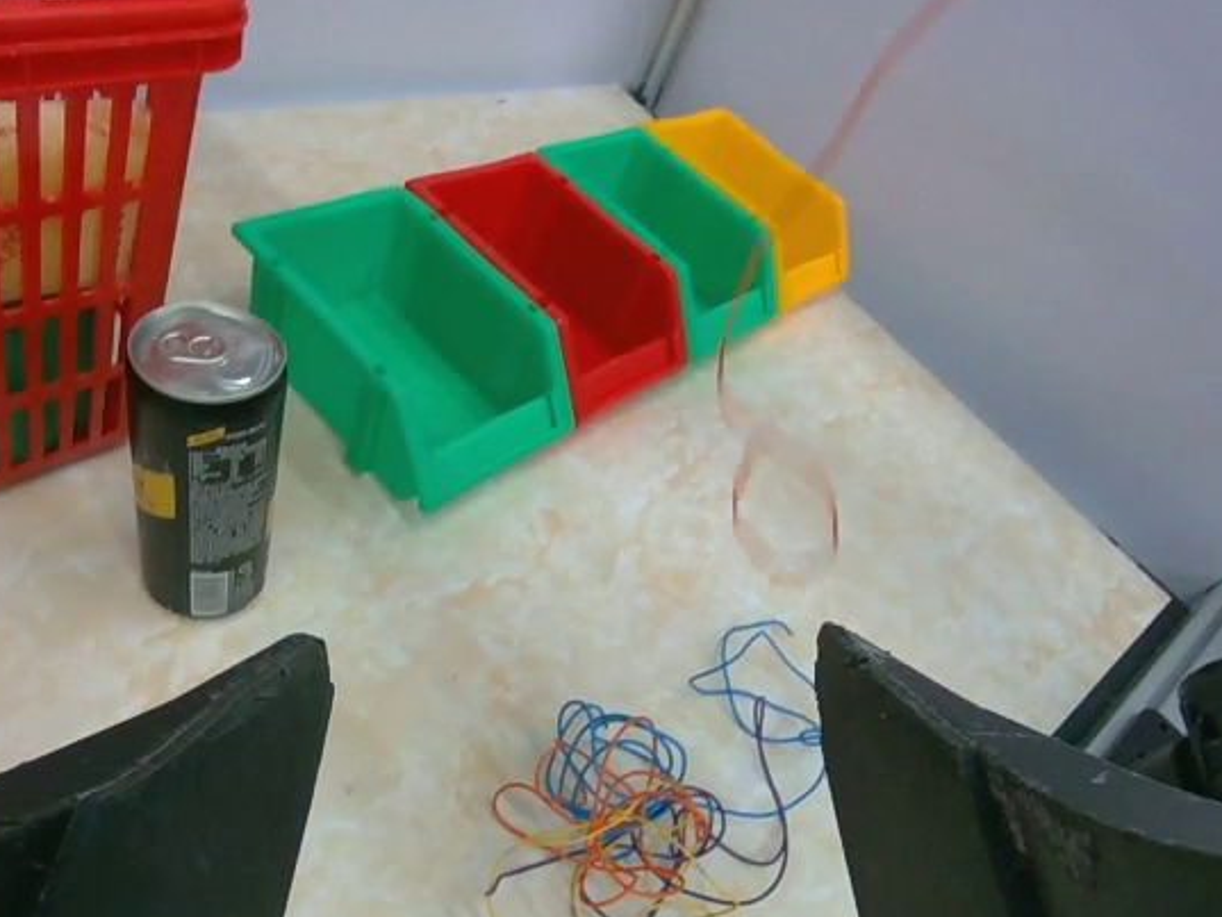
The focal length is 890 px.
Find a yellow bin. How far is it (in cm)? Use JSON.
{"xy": [802, 208], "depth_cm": 75.1}
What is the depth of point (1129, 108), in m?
0.653
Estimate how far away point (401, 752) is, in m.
0.413
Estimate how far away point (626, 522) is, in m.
0.547
